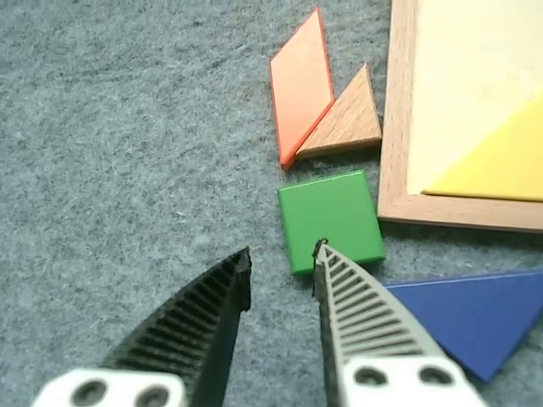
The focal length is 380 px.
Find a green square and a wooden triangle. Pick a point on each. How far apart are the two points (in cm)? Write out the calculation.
Green square: at (333, 208), depth ≈ 14.6 cm
Wooden triangle: at (349, 126), depth ≈ 15.2 cm
Offset in the image plane ≈ 3.3 cm
Depth offset = 15.2 - 14.6 = 0.6 cm
Straight-line distance = √(offset in the image plane² + depth offset²) = √(3.3² + 0.6²) = 3.4 cm
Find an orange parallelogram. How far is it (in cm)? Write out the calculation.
Pixel: (302, 89)
Edges: (273, 92), (331, 85)
Span in the image = √((331 - 273)² + (92 - 85)²) = 58 px
Physical span ≈ 2.5 cm
Distance from the camera = focal length × physical span / span in the image = 380 × 2.5 / 58 = 16.4 cm
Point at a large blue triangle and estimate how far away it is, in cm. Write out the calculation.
Pixel: (478, 317)
Edges: (464, 278), (474, 373)
Span in the image = √((474 - 464)² + (373 - 278)²) = 96 px
Physical span ≈ 3.0 cm
Distance from the camera = focal length × physical span / span in the image = 380 × 3.0 / 96 = 11.9 cm
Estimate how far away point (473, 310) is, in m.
0.128
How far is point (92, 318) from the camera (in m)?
0.168
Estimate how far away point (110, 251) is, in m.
0.174
